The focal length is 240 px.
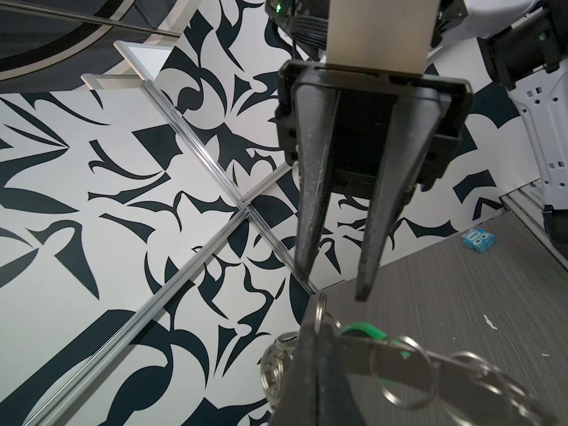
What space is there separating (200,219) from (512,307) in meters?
0.814

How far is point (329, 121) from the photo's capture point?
0.101 meters

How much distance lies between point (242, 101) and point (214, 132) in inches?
6.23

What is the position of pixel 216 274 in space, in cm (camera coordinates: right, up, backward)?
(-19.8, -17.2, -75.9)

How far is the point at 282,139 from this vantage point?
0.490 ft

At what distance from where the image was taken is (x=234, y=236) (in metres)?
0.873

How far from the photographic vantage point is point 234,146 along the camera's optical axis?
2.817ft

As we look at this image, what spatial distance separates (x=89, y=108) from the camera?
703 millimetres

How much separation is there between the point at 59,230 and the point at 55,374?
0.815ft

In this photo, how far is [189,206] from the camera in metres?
0.795

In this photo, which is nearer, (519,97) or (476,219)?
(519,97)

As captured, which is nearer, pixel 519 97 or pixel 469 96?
pixel 469 96

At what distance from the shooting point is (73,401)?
45.2cm

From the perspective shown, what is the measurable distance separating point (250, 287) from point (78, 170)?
1.753 ft

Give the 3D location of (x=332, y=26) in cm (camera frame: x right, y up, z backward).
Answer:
(2.3, 8.2, -10.6)

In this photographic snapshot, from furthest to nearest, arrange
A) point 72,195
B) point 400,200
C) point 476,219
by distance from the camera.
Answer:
point 476,219 → point 72,195 → point 400,200

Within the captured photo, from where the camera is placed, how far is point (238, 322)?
0.746 metres
